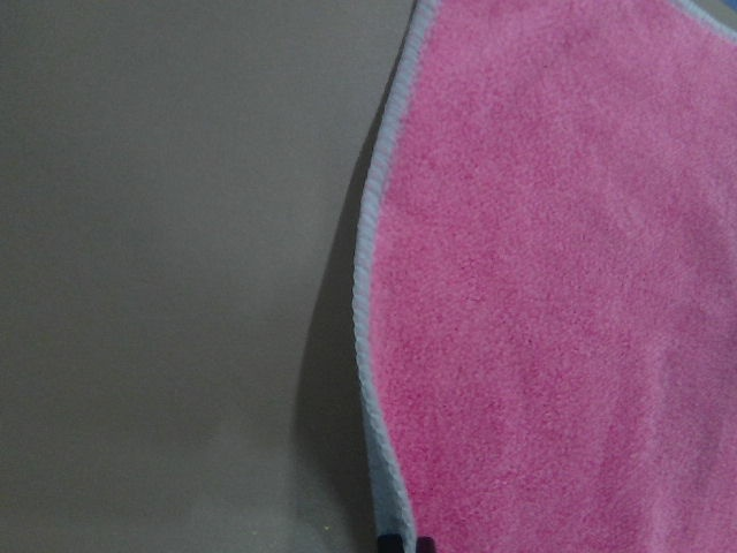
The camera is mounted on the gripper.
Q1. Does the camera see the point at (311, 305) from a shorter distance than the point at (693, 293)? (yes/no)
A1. yes

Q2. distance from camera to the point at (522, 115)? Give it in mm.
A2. 192

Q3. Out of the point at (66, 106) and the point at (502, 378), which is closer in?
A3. point at (66, 106)

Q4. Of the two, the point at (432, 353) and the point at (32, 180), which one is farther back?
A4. point at (432, 353)

